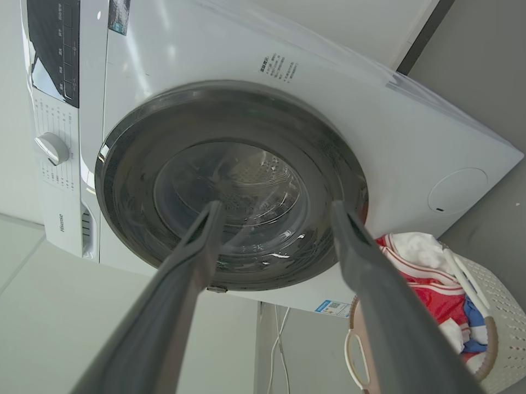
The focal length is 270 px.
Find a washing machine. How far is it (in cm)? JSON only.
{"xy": [203, 105], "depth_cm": 36.1}
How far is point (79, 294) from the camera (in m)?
1.190
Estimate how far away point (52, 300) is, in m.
1.128
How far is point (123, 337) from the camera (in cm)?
5.9
